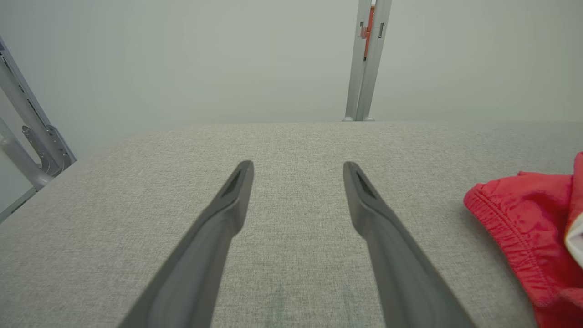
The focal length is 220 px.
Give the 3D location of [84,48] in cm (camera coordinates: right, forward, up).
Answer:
(-55.8, 58.1, 29.4)

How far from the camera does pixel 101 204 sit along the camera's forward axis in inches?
9.31

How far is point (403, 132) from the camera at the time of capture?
0.352 meters

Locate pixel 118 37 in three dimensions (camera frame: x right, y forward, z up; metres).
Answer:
(-0.451, 0.568, 0.314)

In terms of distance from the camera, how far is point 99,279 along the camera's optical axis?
6.62 inches

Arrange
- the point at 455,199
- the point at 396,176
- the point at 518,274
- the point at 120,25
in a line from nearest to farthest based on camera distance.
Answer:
the point at 518,274
the point at 455,199
the point at 396,176
the point at 120,25

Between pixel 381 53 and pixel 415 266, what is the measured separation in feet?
2.151

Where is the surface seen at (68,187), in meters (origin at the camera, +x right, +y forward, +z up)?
(-0.279, 0.270, -0.039)

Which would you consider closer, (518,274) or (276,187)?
(518,274)

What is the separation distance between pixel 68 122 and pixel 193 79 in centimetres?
46.9

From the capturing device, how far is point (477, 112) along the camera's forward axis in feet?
2.272

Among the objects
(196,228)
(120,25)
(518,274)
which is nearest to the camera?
(196,228)

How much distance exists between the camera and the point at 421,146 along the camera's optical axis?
308mm

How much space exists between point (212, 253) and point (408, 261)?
56 millimetres

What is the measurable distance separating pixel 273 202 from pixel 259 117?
1.687 ft

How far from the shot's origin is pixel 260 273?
169mm

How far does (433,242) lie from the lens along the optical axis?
18.4cm

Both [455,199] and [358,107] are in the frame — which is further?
[358,107]

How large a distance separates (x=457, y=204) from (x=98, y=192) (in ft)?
1.280

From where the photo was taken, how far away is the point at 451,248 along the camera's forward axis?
0.180m

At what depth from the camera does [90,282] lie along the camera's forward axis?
0.166 meters

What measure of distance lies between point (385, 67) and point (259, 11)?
36.4cm
